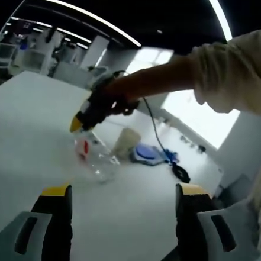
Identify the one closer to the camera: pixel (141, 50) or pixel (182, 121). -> pixel (182, 121)
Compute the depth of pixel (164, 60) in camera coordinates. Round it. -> 3.2 m
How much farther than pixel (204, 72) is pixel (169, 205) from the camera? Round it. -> 0.1 m
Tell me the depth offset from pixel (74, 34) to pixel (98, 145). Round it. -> -3.8 m
